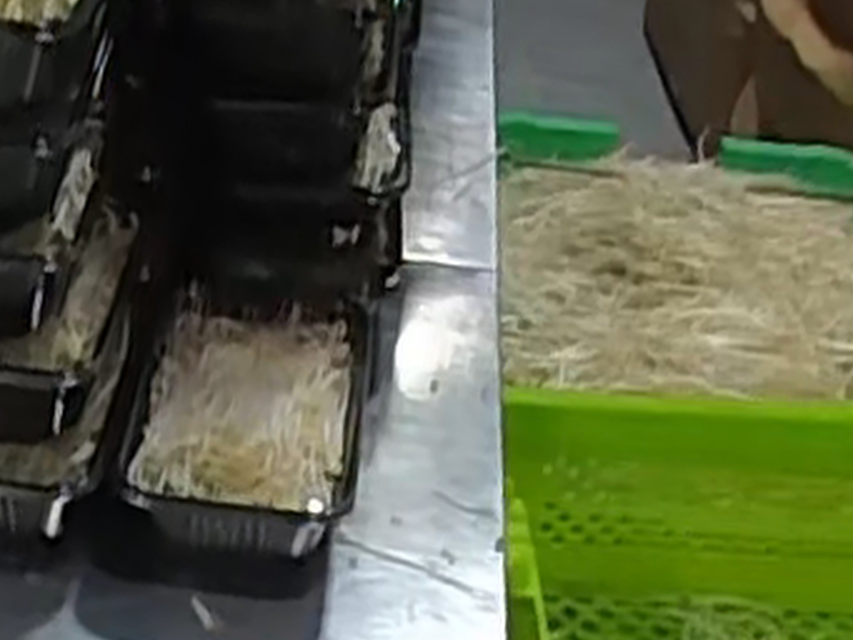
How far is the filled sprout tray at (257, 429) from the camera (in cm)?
85.9
